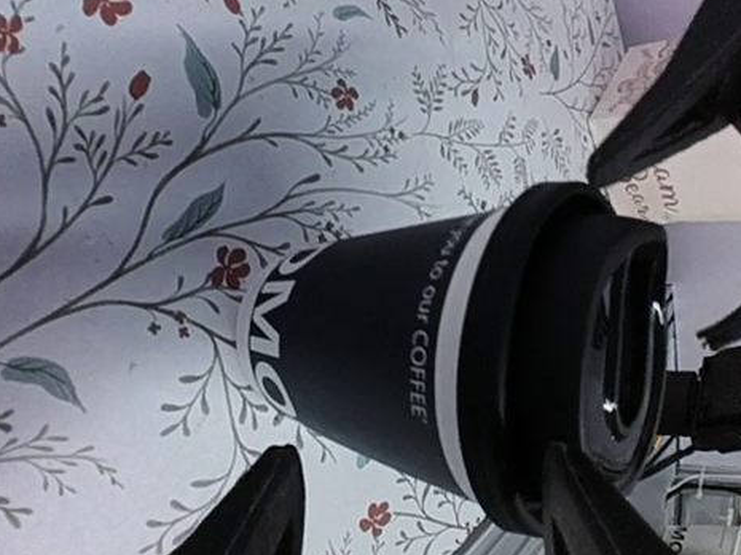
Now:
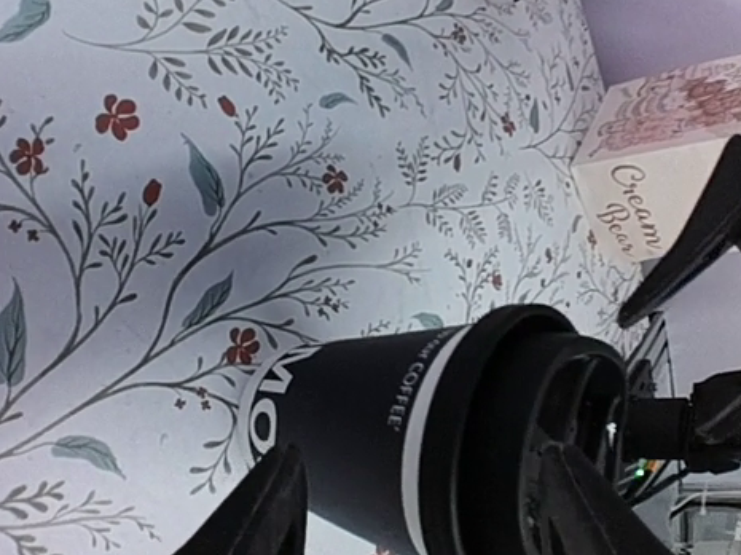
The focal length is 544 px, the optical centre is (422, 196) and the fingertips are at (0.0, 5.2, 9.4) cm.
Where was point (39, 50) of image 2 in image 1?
out of view
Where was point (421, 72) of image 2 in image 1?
out of view
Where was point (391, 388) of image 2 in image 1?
[416, 282]
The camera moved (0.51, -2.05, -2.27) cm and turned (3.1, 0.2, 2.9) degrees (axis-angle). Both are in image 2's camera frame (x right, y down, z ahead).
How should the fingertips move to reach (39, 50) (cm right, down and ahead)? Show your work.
Same point in image 1: out of view, so can't triangulate
Estimated depth ≈ 14.6 cm
Right of the camera ≈ -12.8 cm
Down from the camera ≈ -4.9 cm
Offset = (right, down, depth) - fingertips = (-12.8, -4.9, 14.6) - (0.0, 5.2, 9.4) = (-12.8, -10.1, 5.2) cm
Between the fingers? no
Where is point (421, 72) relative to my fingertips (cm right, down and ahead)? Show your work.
Same point in image 1: out of view, so can't triangulate
Estimated depth ≈ 31.4 cm
Right of the camera = (x - centre x) × depth / focal length = (421 - 422) × 31.4 / 544 = -0.1 cm
Down from the camera = (y - centre y) × depth / focal length = (72 - 196) × 31.4 / 544 = -7.2 cm
Offset = (right, down, depth) - fingertips = (-0.1, -7.2, 31.4) - (0.0, 5.2, 9.4) = (-0.1, -12.4, 22.0) cm
Between the fingers? no
